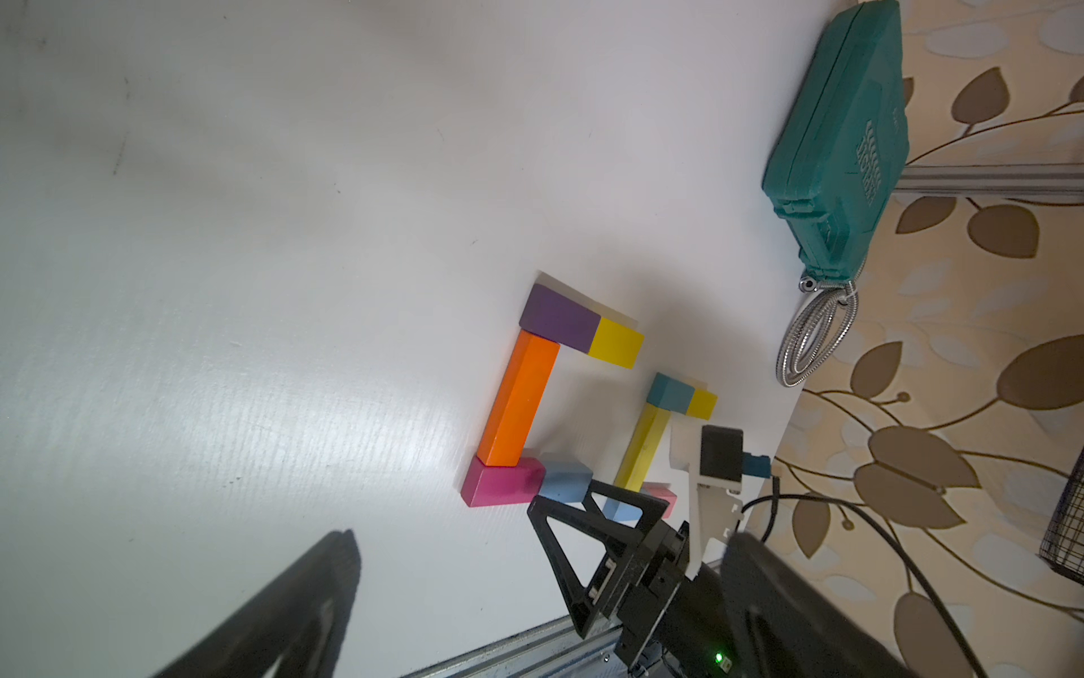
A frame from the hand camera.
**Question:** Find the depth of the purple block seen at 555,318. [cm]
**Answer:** 25.5

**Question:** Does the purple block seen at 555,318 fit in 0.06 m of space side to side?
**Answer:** Yes.

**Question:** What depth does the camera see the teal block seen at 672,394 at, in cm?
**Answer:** 37.8

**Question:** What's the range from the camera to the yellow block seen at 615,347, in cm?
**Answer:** 30.2

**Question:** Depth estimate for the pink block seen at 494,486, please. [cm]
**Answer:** 26.3

